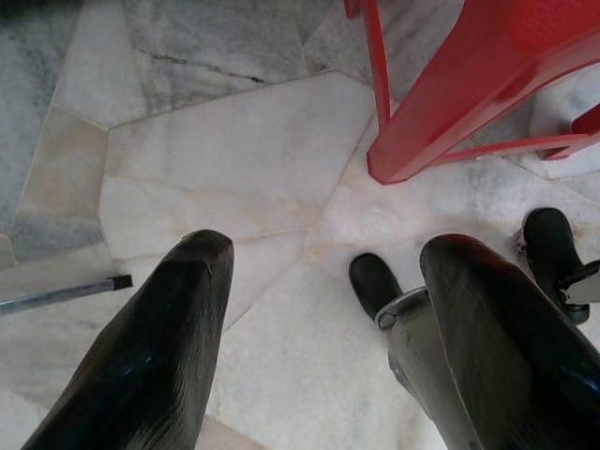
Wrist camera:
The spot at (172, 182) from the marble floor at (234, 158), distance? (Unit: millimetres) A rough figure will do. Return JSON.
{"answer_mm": 118}
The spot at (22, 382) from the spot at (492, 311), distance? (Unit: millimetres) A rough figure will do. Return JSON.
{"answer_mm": 873}
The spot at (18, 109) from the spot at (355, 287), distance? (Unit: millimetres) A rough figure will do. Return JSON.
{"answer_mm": 684}
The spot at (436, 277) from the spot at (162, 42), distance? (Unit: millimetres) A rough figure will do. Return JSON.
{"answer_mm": 717}
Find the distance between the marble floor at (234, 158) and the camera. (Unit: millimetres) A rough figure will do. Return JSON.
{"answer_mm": 660}
